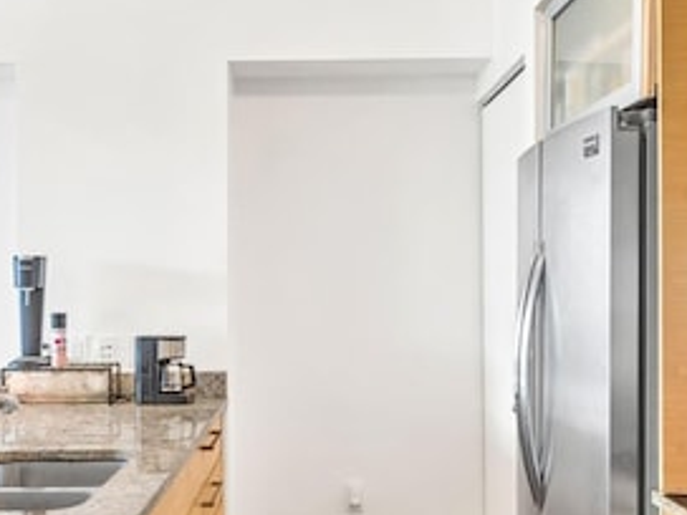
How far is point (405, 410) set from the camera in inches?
156

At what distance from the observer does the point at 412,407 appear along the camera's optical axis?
3.97 meters

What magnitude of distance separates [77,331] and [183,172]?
0.75 meters

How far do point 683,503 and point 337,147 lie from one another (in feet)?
7.90

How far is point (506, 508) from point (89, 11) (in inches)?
98.0

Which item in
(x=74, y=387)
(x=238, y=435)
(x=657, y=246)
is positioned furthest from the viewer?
(x=238, y=435)

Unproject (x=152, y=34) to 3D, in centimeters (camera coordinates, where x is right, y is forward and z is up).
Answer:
(-75, 362, 88)

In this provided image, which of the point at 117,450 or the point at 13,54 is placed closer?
the point at 117,450

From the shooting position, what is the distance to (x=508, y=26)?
3348 millimetres

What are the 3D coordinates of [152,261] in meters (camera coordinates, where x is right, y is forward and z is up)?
(-0.75, 3.58, -0.02)

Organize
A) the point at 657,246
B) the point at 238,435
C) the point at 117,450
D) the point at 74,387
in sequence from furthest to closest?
1. the point at 238,435
2. the point at 74,387
3. the point at 117,450
4. the point at 657,246

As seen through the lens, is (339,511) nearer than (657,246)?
No

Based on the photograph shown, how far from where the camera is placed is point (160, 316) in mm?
3562

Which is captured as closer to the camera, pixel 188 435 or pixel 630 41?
pixel 630 41

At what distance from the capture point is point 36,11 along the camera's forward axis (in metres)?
3.61

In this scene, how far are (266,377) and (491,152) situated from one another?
1328mm

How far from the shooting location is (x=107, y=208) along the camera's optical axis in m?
3.58

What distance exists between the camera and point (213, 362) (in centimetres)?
358

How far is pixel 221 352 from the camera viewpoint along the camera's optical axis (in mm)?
3589

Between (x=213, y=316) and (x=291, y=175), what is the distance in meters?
0.76

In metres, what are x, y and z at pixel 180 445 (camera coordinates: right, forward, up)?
(-0.45, 2.49, -0.51)

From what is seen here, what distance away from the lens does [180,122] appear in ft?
11.8

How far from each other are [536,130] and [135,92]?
1.59 m
